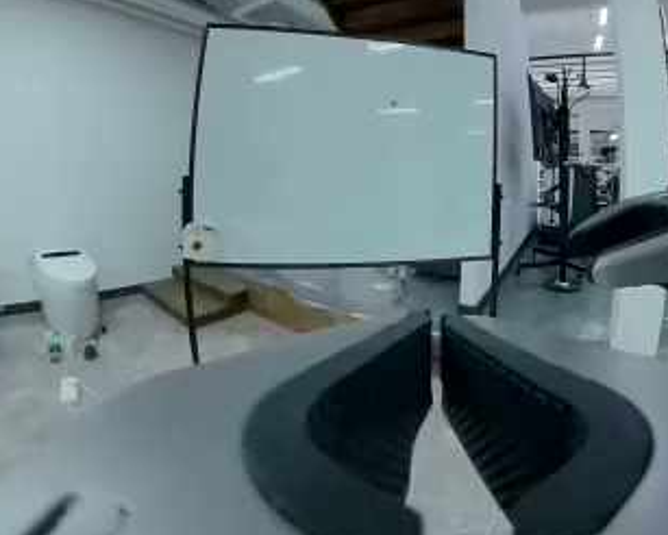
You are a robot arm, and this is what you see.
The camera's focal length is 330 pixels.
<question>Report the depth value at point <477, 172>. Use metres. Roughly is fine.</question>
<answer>Roughly 1.22 metres.</answer>
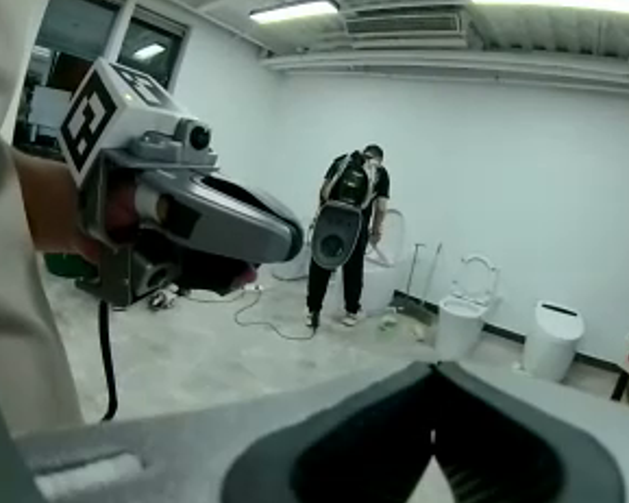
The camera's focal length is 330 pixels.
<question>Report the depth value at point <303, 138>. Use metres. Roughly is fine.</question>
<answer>Roughly 4.39 metres.</answer>
